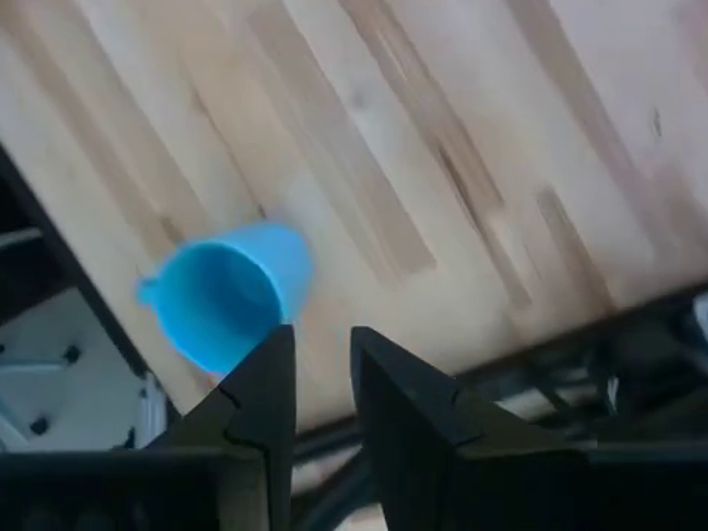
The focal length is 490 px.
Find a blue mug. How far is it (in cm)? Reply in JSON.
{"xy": [224, 295], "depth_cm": 36.5}
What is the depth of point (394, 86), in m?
0.312
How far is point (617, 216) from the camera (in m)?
0.297
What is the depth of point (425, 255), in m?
0.341
